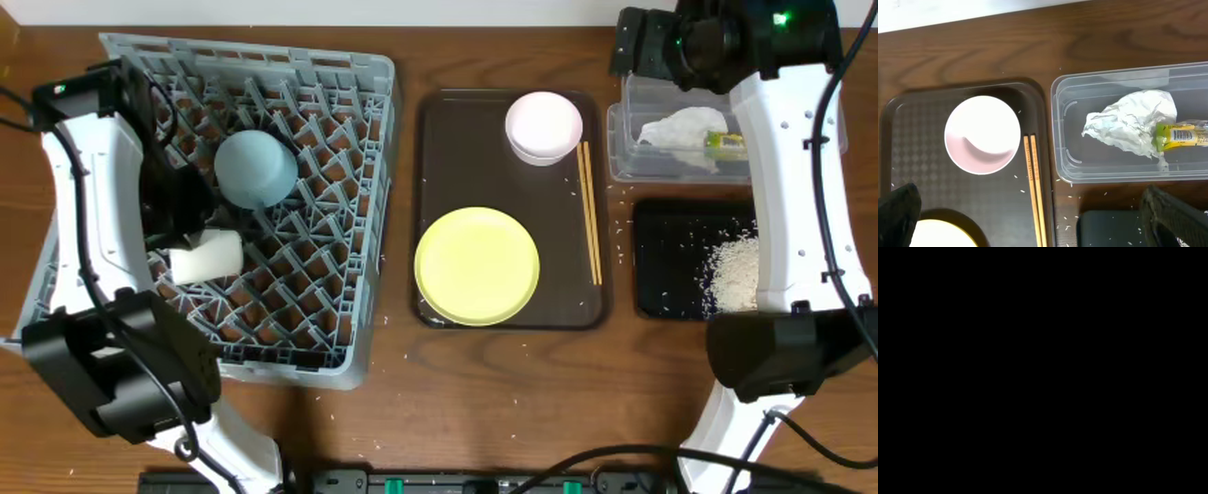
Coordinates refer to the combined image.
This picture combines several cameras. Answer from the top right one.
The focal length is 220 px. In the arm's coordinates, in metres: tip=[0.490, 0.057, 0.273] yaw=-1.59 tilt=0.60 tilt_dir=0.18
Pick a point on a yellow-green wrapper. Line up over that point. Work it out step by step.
Yellow-green wrapper: at (1197, 134)
Going straight down, the gripper lands at: (1050, 170)
Error right in the picture: about 0.207 m
Error up in the picture: about 0.054 m
Picture right, in the arm's axes = (cos(yaw), sin(yaw)) = (cos(-1.59), sin(-1.59)) = (-0.019, -1.000)
Picture up, in the arm's axes = (-sin(yaw), cos(yaw)) = (1.000, -0.019)
Move = error right * picture right + error up * picture up = 0.207 * (-0.019, -1.000) + 0.054 * (1.000, -0.019) = (0.050, -0.208) m
Target = tip + move = (0.490, 0.057) + (0.050, -0.208) = (0.540, -0.151) m
Distance to move = sqrt(0.050^2 + (-0.208)^2) = 0.214 m
Lined up before moving (within 0.02 m)? 0.214 >= 0.02, so no
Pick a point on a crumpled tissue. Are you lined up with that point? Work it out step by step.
Crumpled tissue: at (1129, 123)
Going straight down, the gripper lands at: (1050, 170)
Error right in the picture: about 0.120 m
Error up in the picture: about 0.071 m
Picture right, in the arm's axes = (cos(yaw), sin(yaw)) = (cos(-1.59), sin(-1.59)) = (-0.019, -1.000)
Picture up, in the arm's axes = (-sin(yaw), cos(yaw)) = (1.000, -0.019)
Move = error right * picture right + error up * picture up = 0.120 * (-0.019, -1.000) + 0.071 * (1.000, -0.019) = (0.069, -0.121) m
Target = tip + move = (0.490, 0.057) + (0.069, -0.121) = (0.559, -0.064) m
Distance to move = sqrt(0.069^2 + (-0.121)^2) = 0.139 m
Lined up (within 0.02 m)? 0.139 >= 0.02, so no
